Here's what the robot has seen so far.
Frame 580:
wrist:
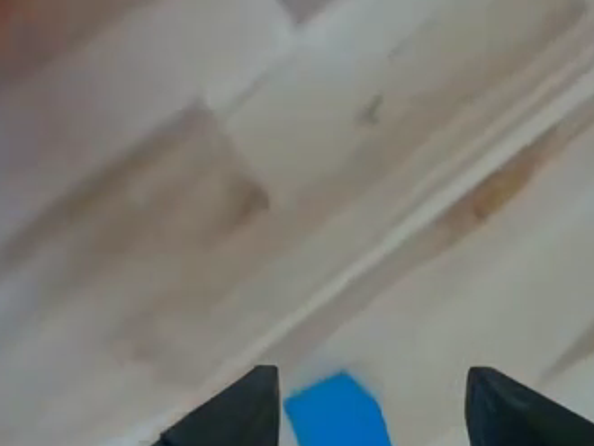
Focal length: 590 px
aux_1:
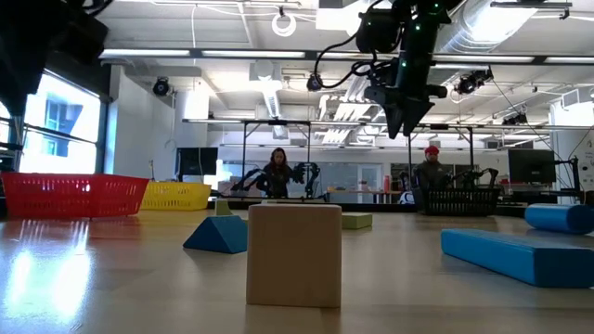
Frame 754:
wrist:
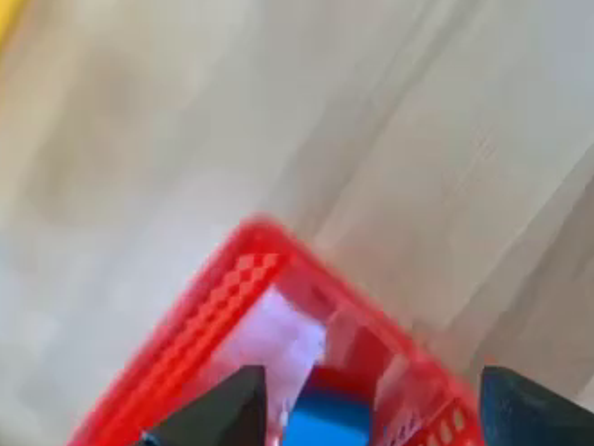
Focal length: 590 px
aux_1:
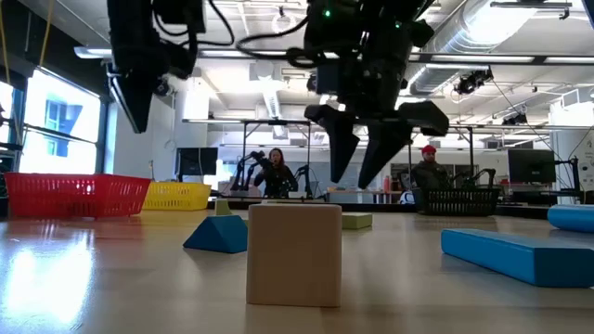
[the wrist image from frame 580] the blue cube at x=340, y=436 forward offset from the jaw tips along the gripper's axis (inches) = 4.3
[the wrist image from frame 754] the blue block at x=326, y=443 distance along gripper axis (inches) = 3.4
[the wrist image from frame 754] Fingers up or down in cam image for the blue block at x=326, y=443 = down
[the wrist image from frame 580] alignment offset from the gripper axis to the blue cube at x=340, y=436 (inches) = left 0.2; down 3.2
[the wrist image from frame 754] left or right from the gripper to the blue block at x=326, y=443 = left
